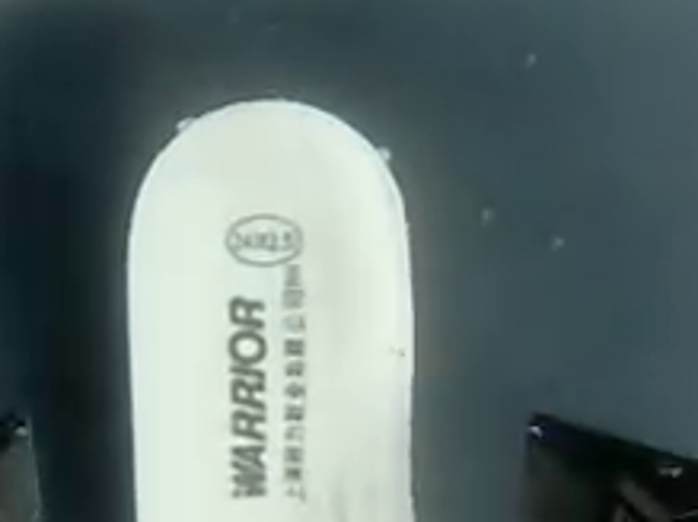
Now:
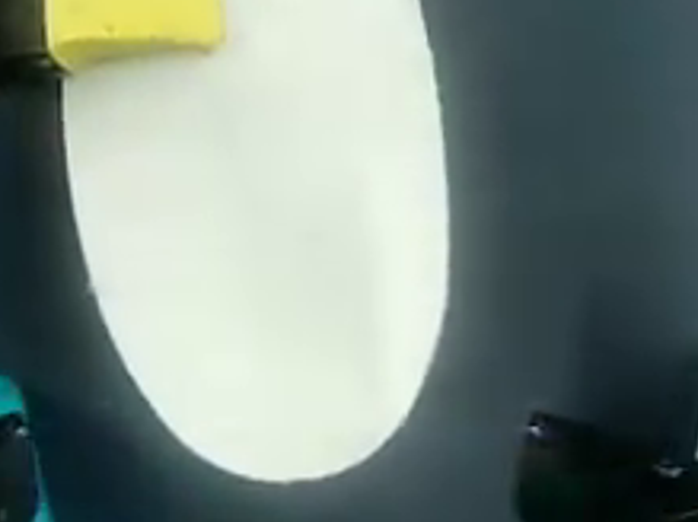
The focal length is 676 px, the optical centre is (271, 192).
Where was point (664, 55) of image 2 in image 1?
[677, 359]
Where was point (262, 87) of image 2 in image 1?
out of view
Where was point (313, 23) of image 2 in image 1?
out of view
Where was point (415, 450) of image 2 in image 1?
out of view
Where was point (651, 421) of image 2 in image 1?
out of view
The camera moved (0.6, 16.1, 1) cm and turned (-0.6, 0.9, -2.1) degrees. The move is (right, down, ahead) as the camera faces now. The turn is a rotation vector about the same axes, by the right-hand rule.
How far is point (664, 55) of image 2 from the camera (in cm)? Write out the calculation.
Same point in image 1: (677, 359)
Lens distortion: too large to triangulate
Depth ≈ 29.4 cm
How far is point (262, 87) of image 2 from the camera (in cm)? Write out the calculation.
Same point in image 1: out of view, so can't triangulate
Depth ≈ 14.5 cm
